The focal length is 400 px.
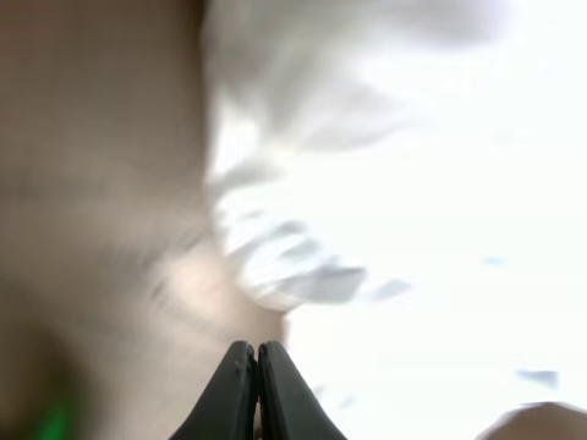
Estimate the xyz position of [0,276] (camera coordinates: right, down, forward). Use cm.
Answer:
(-13.2, 2.6, 16.7)

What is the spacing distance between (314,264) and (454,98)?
90 mm

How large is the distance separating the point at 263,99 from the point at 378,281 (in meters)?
0.10

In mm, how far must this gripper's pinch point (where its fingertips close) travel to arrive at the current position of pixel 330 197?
93

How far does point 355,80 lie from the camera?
153mm

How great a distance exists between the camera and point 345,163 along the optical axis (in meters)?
0.17

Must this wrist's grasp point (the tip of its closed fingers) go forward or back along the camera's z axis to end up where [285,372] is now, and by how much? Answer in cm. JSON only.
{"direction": "back", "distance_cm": 1.8}

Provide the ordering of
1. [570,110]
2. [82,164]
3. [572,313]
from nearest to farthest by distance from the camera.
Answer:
1. [82,164]
2. [570,110]
3. [572,313]

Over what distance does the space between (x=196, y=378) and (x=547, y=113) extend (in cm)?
20.9

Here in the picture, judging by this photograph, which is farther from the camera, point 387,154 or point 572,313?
point 572,313

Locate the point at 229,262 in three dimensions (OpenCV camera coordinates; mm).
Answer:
(-30, 20, 185)

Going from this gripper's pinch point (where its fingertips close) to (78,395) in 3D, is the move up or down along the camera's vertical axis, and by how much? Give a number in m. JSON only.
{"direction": "down", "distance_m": 0.060}

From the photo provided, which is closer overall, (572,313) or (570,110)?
(570,110)

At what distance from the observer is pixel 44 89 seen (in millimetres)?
141

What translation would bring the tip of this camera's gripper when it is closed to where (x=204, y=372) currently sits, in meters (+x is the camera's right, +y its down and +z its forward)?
(-0.038, 0.049, 0.116)

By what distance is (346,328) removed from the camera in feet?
0.68

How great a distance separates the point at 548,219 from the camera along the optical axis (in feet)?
0.66

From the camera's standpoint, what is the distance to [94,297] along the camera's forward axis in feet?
0.59

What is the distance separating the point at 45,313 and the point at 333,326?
141 millimetres

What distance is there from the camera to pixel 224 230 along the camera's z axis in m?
0.17

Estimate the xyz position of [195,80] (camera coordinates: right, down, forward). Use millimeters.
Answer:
(-38, -54, 151)

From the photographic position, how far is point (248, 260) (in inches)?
7.10

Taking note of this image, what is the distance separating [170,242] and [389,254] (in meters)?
0.10

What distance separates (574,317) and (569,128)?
114mm

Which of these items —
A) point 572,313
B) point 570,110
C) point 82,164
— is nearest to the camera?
point 82,164

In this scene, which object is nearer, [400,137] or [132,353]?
[400,137]

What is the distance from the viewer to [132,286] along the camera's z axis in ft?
0.60
